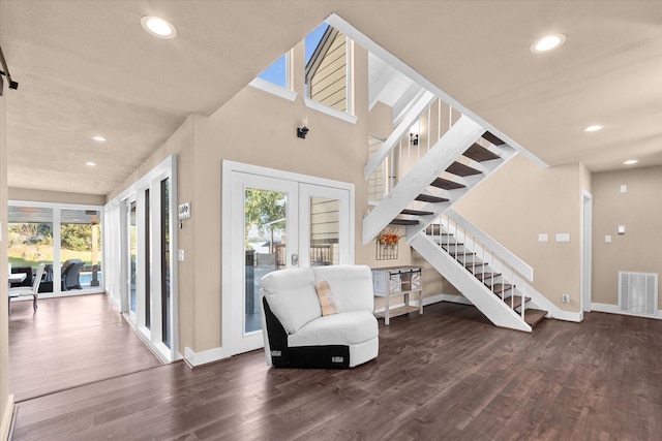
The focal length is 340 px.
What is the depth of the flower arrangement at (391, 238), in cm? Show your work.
Opposite edges: (377, 236), (402, 236)
Actual size ≈ 40.1 cm
Size in the image = 402 − 377 = 25 px
Depth = focal length × actual size / size in the image = 340 × 40.1 / 25 = 545.4 cm
